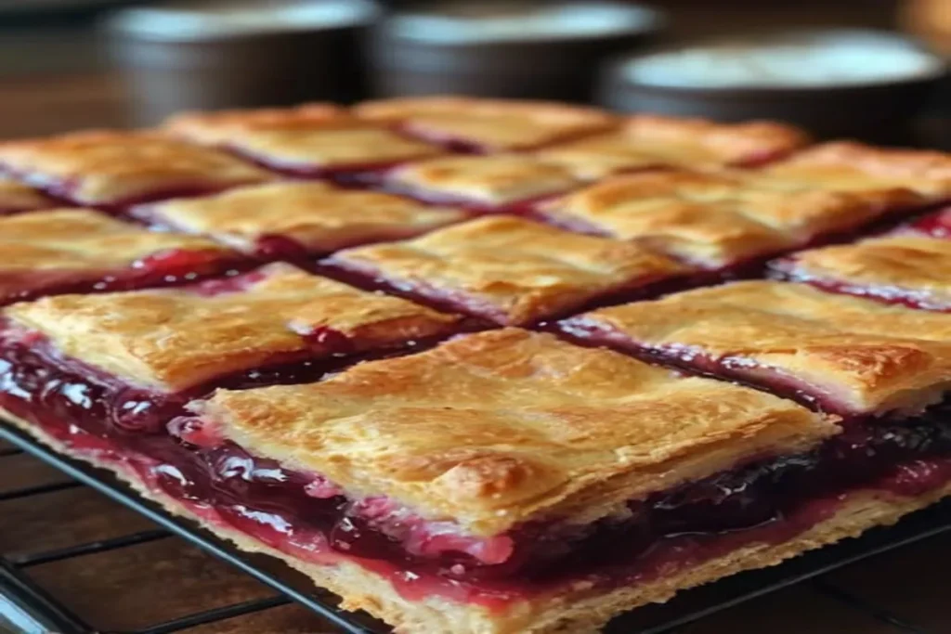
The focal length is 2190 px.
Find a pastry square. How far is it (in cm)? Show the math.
Position in the image: (719, 212)
Edges: (542, 212), (918, 200)
Size in pixels = sqrt((918 - 542)^2 + (212 - 200)^2) = 376 px
Real size: about 8.5 cm
Distance = focal length * real size / size in pixels = 2190 * 8.5 / 376 = 49.5 cm
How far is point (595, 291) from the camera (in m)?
0.45
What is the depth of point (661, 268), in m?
0.46
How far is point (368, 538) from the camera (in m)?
0.36
